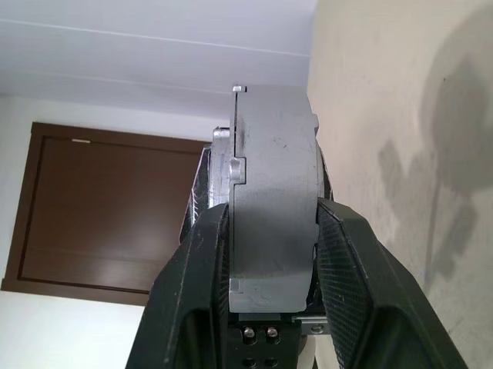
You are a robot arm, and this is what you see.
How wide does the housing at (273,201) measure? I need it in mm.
About 26 millimetres, judging by the image.
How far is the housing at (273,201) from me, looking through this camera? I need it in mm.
Roughly 90 millimetres from the viewpoint.
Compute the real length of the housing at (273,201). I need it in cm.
Around 8.0 centimetres long.
